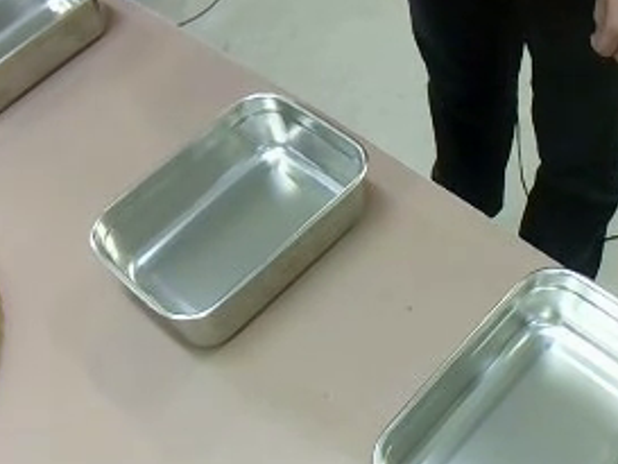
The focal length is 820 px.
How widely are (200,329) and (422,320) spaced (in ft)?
0.491

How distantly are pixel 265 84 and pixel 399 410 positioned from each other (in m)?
0.325

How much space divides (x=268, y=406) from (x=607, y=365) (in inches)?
8.86

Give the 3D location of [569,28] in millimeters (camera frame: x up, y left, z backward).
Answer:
(249, -304, -923)

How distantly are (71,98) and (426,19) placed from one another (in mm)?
556

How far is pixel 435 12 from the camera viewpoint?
1.082m

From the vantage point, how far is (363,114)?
192.4 cm

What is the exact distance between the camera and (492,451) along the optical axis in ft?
1.598

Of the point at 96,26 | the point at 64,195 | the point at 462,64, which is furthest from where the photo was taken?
the point at 462,64

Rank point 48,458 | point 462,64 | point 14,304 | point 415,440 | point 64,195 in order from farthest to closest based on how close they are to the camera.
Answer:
point 462,64 → point 64,195 → point 14,304 → point 48,458 → point 415,440

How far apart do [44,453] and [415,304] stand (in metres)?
0.278

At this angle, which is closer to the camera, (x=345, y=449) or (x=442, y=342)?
(x=345, y=449)

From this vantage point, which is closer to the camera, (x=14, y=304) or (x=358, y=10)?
(x=14, y=304)

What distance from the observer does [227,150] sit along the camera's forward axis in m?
0.629

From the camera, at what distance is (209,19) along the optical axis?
2.227 m

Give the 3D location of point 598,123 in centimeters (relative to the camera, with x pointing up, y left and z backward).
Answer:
(15.3, -38.6, -105.0)

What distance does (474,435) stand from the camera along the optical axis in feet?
1.622

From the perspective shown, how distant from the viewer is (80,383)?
0.561m

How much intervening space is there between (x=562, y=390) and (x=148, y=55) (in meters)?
0.489

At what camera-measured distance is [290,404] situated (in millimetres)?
528

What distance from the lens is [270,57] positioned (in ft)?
6.871

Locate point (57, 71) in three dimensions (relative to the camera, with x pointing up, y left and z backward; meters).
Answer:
(0.161, 0.246, -0.771)

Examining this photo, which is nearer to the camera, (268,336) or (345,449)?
(345,449)
